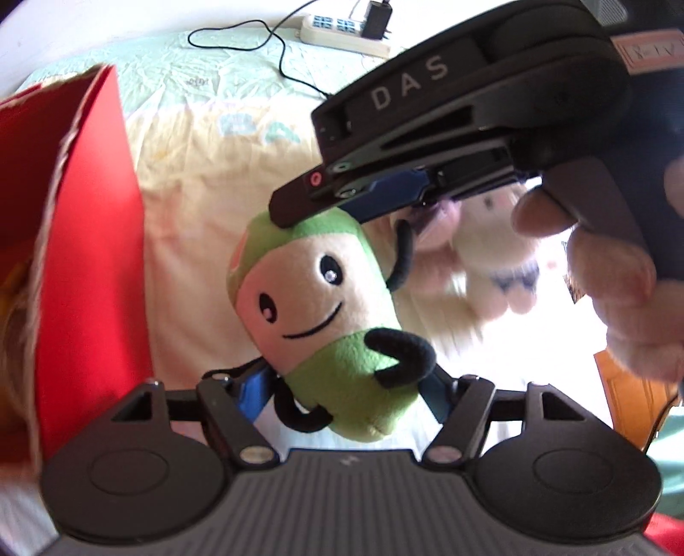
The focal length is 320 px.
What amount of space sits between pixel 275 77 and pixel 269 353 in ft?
1.218

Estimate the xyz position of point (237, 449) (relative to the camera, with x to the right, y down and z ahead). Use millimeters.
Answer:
(-25, 36, 60)

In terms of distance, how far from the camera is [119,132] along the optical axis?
5.26 inches

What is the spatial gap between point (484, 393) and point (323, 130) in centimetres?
8.7

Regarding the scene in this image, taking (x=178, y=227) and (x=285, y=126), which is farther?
(x=285, y=126)

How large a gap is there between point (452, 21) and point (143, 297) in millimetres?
735

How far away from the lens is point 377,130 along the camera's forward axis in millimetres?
65

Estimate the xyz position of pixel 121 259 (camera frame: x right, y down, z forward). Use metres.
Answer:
(-0.126, -0.014, 0.141)

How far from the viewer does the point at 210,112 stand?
0.930 feet

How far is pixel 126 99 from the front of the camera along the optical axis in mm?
262

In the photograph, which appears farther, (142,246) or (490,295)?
(490,295)

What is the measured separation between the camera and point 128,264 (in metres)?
0.153

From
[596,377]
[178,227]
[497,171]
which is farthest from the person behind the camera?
[596,377]

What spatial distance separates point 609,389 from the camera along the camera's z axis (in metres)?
1.051

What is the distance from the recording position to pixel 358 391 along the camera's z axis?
0.389 ft

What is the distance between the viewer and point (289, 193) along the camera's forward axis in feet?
0.393

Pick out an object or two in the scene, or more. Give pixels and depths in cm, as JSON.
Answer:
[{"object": "green plush toy", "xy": [329, 324], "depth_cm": 12.2}]

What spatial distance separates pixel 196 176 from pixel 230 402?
0.746ft
